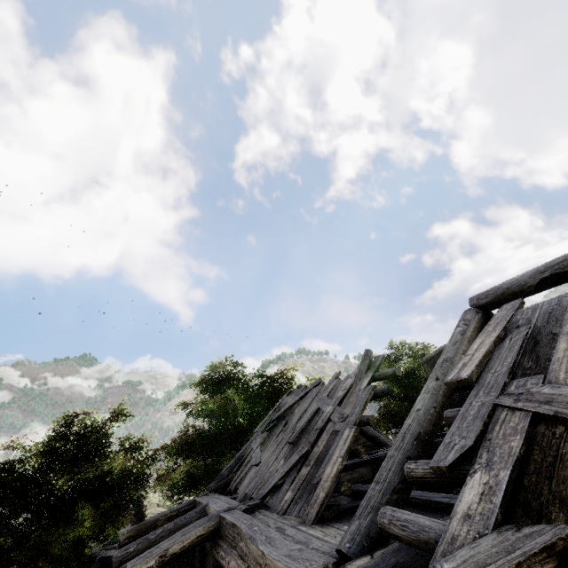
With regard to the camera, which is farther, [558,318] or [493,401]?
[558,318]

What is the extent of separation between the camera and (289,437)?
8750 mm

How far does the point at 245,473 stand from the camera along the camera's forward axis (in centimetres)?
945

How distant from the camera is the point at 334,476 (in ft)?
17.5

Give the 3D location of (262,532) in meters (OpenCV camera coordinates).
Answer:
(-0.37, 4.20, 4.81)

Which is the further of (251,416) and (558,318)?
(251,416)

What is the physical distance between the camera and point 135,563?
5.63 metres

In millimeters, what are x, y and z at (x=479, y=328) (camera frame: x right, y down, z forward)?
(3892, 891, 5648)

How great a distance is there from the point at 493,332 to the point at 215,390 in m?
16.8

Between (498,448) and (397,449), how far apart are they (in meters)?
1.72

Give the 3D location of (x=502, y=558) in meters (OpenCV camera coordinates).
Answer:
(1.26, 1.58, 1.63)

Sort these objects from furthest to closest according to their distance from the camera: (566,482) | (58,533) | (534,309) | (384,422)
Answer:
(384,422) > (58,533) > (534,309) > (566,482)

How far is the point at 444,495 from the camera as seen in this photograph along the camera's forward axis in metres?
4.54

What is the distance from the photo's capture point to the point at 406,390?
24938mm

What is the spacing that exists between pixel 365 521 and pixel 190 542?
4.84 meters

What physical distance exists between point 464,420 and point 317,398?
23.1ft

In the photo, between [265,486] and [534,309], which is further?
[265,486]

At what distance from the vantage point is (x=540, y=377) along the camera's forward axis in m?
2.88

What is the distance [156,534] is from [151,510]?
3690cm

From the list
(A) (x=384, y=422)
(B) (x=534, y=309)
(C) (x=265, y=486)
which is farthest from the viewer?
(A) (x=384, y=422)

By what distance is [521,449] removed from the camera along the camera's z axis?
91.4 inches

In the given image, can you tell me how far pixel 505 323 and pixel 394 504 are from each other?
3079 millimetres

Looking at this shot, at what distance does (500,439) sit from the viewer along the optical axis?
2545 millimetres
